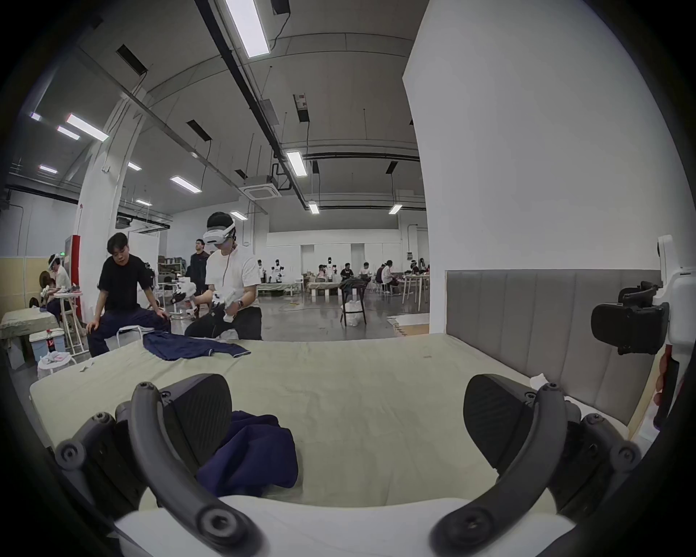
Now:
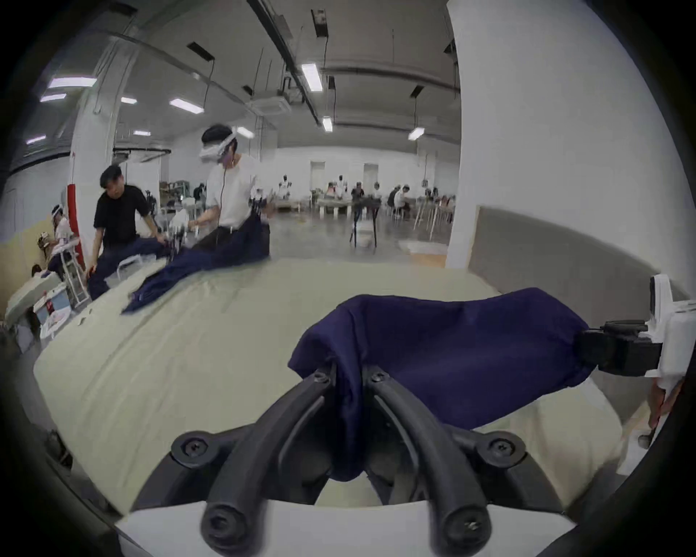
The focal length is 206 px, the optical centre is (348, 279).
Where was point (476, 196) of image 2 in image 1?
[444, 261]
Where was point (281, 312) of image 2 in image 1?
[267, 384]
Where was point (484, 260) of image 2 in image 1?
[457, 322]
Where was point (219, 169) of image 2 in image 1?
[218, 253]
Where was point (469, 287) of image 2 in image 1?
[444, 348]
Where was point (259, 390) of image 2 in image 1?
hidden
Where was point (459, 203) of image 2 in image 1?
[432, 273]
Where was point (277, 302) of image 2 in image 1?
[265, 376]
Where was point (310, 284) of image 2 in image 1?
[295, 361]
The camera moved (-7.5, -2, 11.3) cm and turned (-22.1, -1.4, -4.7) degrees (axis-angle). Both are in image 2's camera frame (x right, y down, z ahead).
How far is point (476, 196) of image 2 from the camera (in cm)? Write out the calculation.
Match in image 1: (444, 261)
Lens distortion: too large to triangulate
Depth by eye ≈ 109.7 cm
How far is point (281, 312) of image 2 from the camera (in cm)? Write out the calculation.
Match in image 1: (267, 384)
Lens distortion: too large to triangulate
Depth by eye ≈ 58.6 cm
